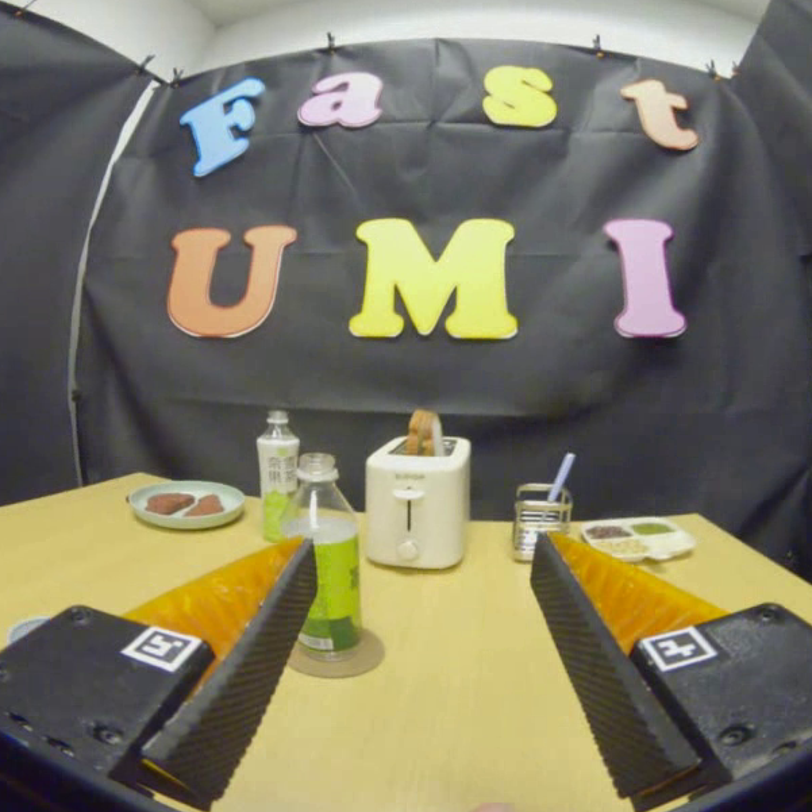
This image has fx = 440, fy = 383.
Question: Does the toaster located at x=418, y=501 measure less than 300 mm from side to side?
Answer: yes

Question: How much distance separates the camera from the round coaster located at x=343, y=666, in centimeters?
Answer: 28.0 cm

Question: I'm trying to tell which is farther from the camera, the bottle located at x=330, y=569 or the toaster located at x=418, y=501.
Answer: the toaster

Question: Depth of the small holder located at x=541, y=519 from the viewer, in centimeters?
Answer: 55.4 cm

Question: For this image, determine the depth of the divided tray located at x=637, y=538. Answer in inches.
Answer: 20.9 in

